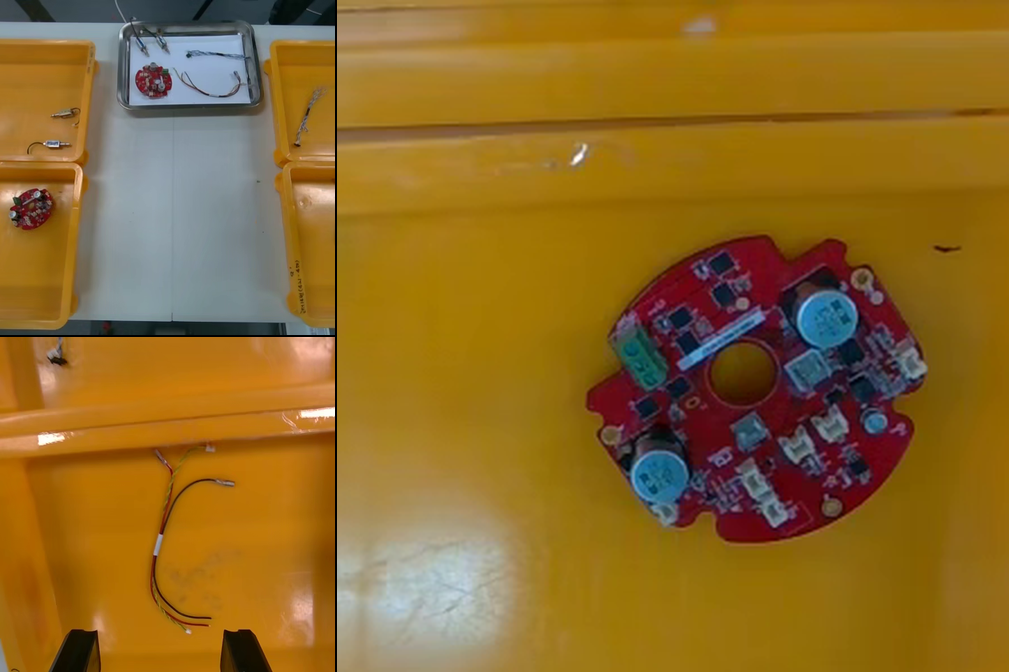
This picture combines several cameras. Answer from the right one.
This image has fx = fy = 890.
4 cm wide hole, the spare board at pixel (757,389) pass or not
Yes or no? No
